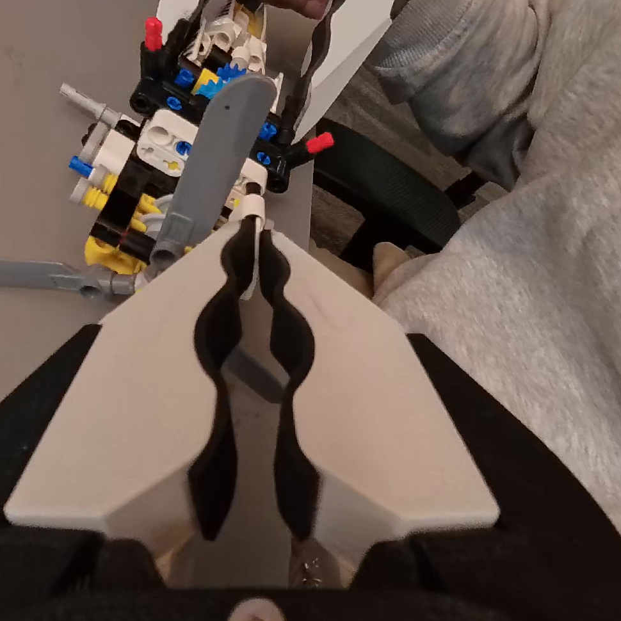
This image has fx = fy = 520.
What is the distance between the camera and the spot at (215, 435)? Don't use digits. seven centimetres
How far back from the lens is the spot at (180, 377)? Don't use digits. eight centimetres
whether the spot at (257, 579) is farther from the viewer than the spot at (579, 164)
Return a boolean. false
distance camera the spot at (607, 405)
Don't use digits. twenty-four centimetres
